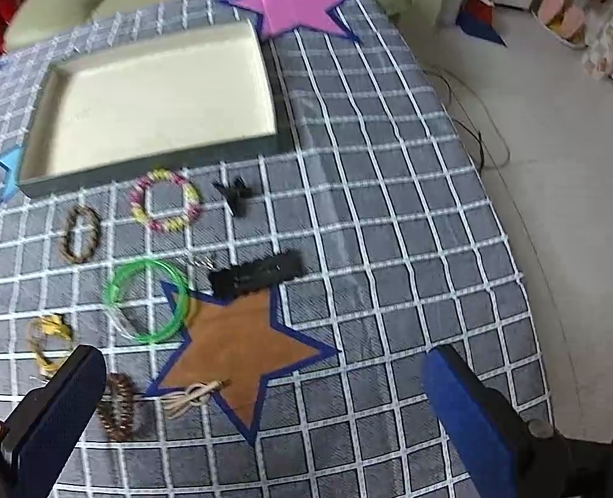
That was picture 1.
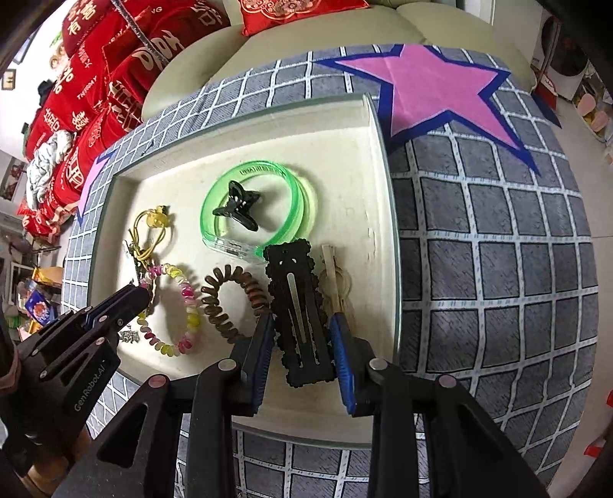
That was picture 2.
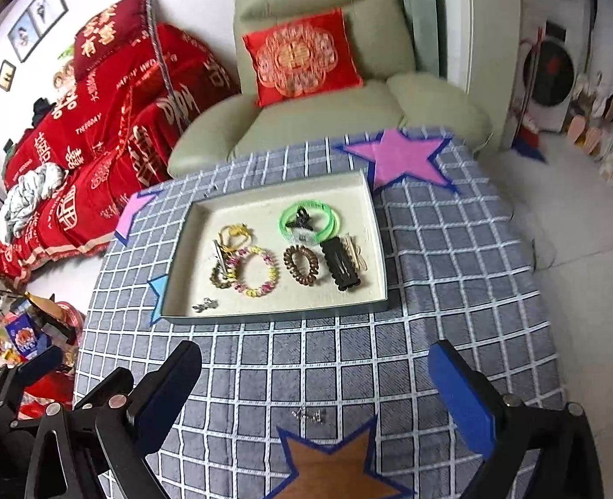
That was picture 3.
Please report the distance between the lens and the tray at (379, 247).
~311 mm
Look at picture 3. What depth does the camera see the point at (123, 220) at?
~535 mm
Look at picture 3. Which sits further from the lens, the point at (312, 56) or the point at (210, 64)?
the point at (210, 64)
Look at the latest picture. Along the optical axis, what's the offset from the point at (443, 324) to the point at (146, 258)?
~170 mm
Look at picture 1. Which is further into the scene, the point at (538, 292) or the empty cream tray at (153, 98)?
the point at (538, 292)
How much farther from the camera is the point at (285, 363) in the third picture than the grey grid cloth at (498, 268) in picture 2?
172 mm
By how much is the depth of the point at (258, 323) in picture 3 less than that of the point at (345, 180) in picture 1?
52 mm
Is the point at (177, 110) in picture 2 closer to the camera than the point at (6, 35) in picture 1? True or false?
true
